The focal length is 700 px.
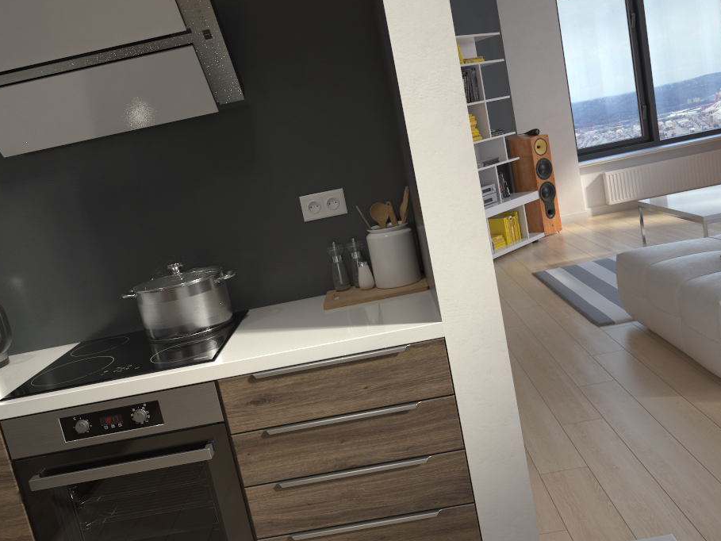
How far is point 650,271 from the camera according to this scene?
11.9ft

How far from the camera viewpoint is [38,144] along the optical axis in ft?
7.28

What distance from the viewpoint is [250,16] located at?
222 cm

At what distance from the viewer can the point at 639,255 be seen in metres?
3.85

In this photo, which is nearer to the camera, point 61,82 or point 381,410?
point 381,410

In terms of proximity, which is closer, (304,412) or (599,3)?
(304,412)

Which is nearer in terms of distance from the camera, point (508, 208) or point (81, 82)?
point (81, 82)

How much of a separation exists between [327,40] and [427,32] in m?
0.66

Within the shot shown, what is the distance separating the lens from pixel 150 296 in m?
2.09

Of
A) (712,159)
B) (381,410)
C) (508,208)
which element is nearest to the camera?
(381,410)

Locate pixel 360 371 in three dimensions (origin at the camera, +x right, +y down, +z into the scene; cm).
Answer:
(0, 26, 180)

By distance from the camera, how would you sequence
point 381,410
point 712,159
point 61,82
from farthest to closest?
point 712,159 → point 61,82 → point 381,410

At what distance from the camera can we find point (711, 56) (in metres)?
7.80

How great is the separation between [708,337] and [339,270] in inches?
66.9

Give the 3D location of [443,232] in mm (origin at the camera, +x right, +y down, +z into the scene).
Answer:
(205, -93, 1736)

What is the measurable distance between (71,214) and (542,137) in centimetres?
556

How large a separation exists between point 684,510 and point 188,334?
165cm

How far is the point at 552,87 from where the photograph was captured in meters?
7.43

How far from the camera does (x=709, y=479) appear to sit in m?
2.38

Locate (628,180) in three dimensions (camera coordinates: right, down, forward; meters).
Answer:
(2.88, -0.97, 7.64)

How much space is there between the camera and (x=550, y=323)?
4.38 m

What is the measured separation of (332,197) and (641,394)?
1744 millimetres

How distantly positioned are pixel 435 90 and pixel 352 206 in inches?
28.2
